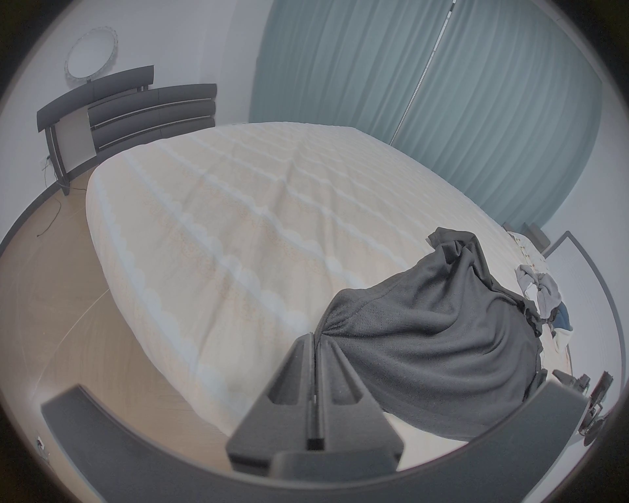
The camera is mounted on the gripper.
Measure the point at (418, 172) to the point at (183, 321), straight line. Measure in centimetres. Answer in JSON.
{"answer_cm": 92.1}
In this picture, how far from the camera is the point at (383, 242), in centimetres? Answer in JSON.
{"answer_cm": 23.3}
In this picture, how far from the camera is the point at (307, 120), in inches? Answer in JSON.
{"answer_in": 56.2}
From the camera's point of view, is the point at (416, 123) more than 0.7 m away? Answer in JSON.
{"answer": true}
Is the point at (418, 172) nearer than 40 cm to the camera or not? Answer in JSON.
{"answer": false}
